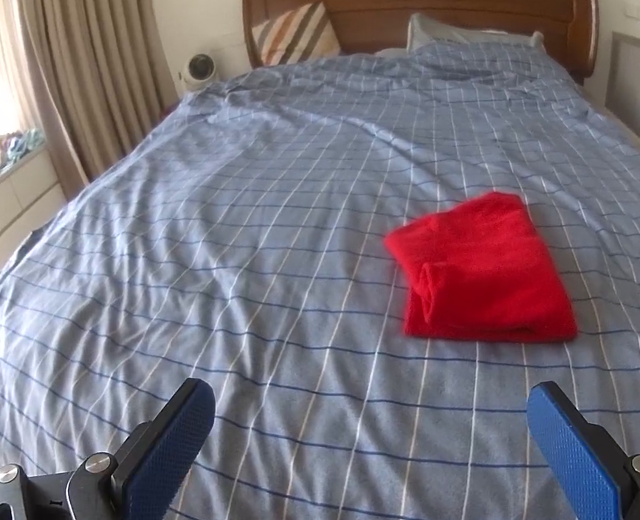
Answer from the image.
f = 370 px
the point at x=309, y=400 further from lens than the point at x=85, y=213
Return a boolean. false
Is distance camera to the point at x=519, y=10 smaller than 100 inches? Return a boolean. true
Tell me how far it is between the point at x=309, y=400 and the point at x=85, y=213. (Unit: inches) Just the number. 27.0
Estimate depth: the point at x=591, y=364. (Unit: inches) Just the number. 11.4
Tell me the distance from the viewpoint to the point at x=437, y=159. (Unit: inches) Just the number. 27.0
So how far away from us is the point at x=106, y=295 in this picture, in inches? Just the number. 19.7
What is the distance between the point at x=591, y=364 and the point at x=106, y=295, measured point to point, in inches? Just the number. 24.7
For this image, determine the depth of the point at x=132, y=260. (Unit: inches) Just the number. 21.7
